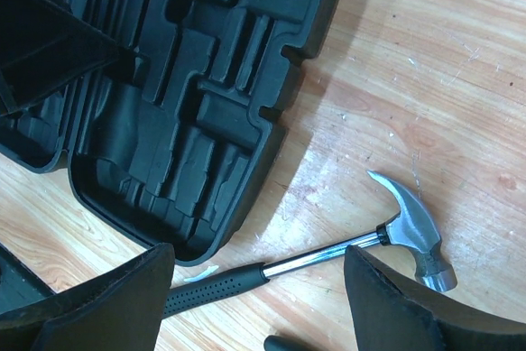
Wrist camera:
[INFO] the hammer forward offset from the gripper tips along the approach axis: 0.03 m
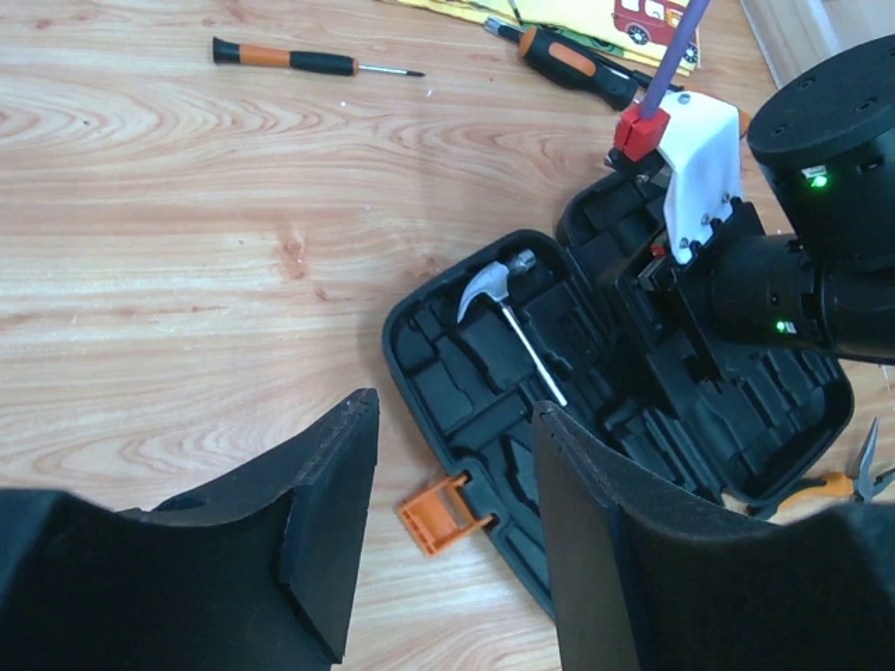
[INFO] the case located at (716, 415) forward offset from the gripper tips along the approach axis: 0.13 m
